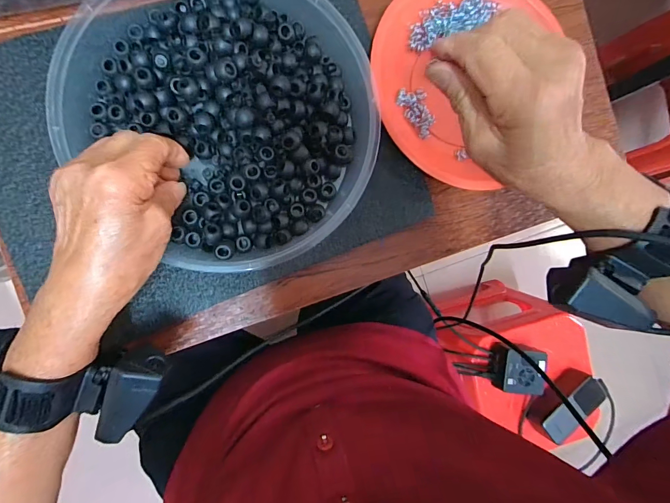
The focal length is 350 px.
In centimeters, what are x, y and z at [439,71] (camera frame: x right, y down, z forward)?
(6.6, -11.3, 22.4)

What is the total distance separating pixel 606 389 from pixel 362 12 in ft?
2.37

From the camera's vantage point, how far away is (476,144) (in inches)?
8.54

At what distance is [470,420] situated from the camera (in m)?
0.28

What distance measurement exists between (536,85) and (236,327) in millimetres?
274

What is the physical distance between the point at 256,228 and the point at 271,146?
6.7 cm

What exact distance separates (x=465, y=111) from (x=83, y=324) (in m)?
0.26

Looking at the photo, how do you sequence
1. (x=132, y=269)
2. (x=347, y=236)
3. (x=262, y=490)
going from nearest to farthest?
(x=132, y=269)
(x=262, y=490)
(x=347, y=236)

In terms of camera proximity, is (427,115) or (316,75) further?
(427,115)

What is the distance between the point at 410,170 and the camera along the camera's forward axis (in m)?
0.33

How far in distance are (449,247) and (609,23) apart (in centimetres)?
141.5

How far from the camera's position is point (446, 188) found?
13.49 inches

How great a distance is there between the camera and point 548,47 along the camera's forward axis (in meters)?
0.19

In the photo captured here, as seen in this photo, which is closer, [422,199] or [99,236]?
[99,236]

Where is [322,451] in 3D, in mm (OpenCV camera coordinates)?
(-9, 144, 256)

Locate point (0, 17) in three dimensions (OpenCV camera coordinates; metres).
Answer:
(-0.263, -0.184, 0.279)

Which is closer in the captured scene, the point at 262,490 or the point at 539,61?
the point at 539,61

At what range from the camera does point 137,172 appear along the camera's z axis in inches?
8.05

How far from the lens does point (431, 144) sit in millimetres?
335

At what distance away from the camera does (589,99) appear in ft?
1.23

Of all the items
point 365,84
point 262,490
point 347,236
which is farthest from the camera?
point 347,236

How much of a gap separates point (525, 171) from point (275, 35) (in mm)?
218

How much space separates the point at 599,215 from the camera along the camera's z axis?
0.23 meters
